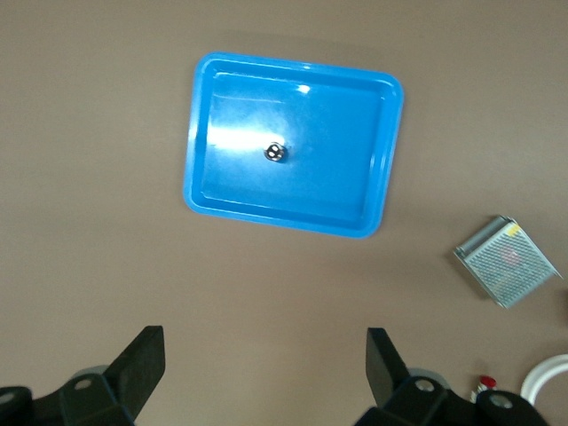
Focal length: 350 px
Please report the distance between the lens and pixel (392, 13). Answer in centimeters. roughly 54.2 cm
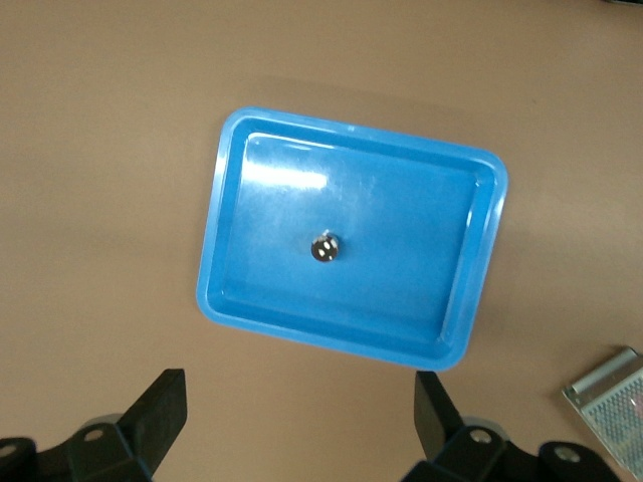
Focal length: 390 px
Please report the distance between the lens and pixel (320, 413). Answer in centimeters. roughly 51.7 cm
